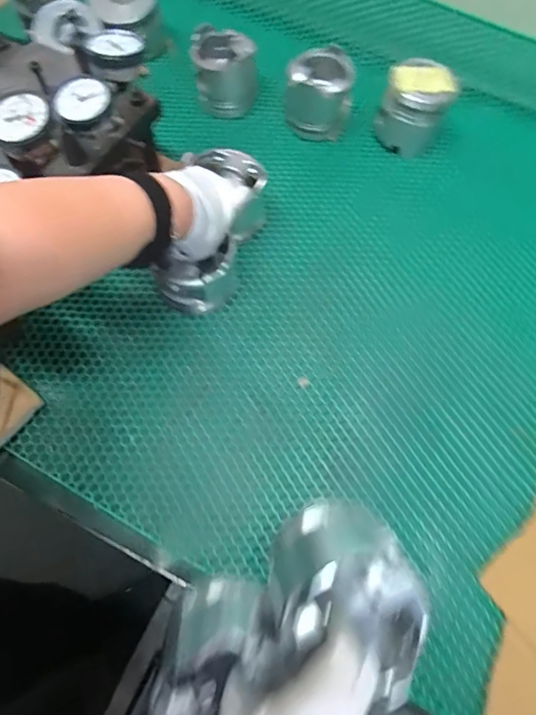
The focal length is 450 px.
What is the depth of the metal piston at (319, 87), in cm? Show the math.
Endpoints: (319, 47), (319, 141)
Actual size ≈ 14.2 cm
Size in pixels = 141 - 47 = 94 px
Depth = focal length * actual size / size in pixels = 450 * 14.2 / 94 = 68.0 cm
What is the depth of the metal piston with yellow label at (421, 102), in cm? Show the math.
Endpoints: (434, 61), (391, 152)
Actual size ≈ 14.8 cm
Size in pixels = sqrt((434 - 391)^2 + (152 - 61)^2) = 101 px
Depth = focal length * actual size / size in pixels = 450 * 14.8 / 101 = 65.9 cm
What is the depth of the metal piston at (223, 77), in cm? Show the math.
Endpoints: (225, 28), (225, 119)
Actual size ≈ 13.7 cm
Size in pixels = 119 - 28 = 91 px
Depth = focal length * actual size / size in pixels = 450 * 13.7 / 91 = 67.7 cm
